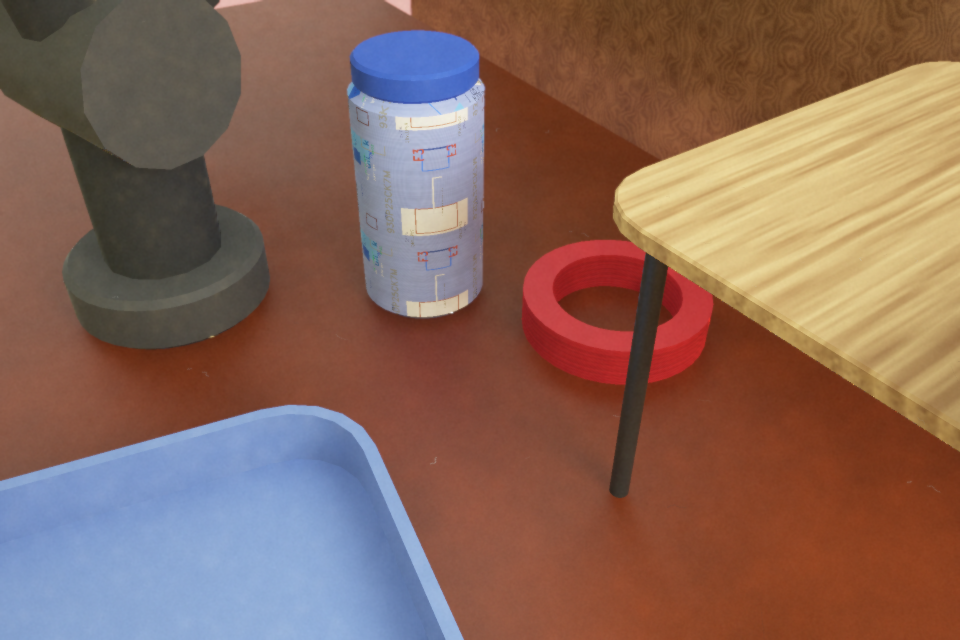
Input: Can you tell me which is farther away, pixel (631, 300) or pixel (100, 437)?
Output: pixel (631, 300)
Input: Distance of the jar at pixel (419, 170) from the lens?
Output: ~43.9 centimetres
Input: ok so pixel (248, 623) and pixel (167, 72), which one is further away from the camera in this shot
Output: pixel (167, 72)
Input: distance pixel (198, 417) and the jar at pixel (419, 170)
Output: ~17.5 centimetres
